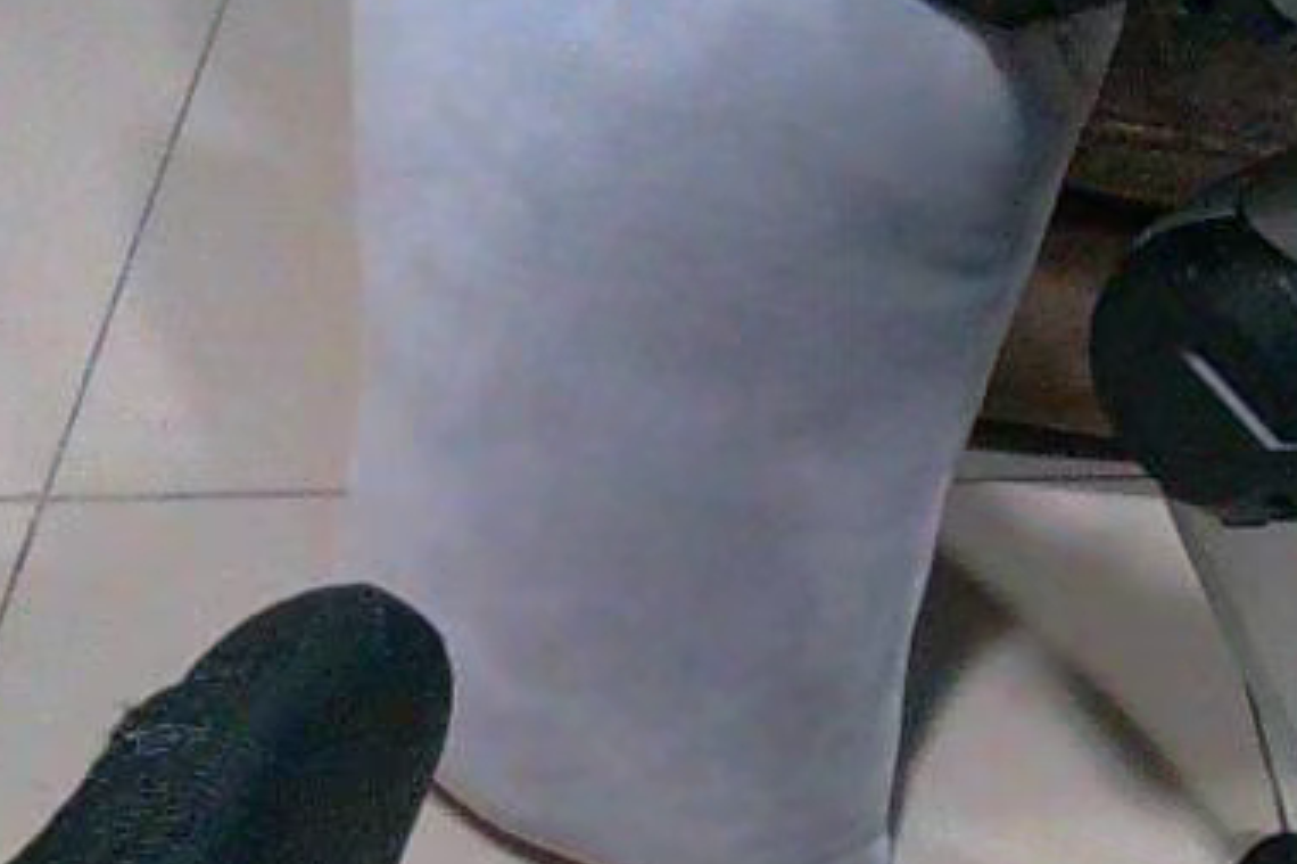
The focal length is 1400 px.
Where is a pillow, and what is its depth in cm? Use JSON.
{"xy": [670, 254], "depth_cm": 39.1}
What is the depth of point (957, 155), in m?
0.37
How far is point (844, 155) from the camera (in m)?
0.37
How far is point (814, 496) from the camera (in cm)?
43.2
